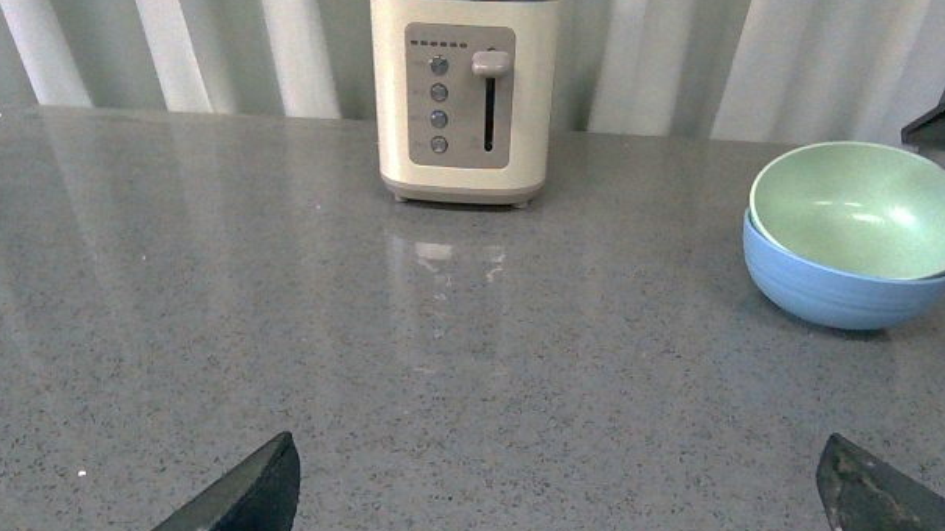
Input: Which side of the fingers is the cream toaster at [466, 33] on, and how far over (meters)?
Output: left by 0.03 m
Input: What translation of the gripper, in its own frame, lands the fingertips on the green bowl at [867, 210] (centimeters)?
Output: right by 26 cm, down by 8 cm and forward by 34 cm
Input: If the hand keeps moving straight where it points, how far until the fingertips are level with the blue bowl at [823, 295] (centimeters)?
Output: 26 cm
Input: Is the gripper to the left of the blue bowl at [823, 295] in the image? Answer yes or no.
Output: yes
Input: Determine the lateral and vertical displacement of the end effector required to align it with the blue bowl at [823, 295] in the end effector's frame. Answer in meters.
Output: right by 0.19 m and down by 0.10 m
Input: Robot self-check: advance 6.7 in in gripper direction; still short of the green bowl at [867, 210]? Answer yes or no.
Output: yes
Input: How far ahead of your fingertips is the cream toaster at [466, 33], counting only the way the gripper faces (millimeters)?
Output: 431 mm
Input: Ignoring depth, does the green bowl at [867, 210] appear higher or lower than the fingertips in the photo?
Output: higher
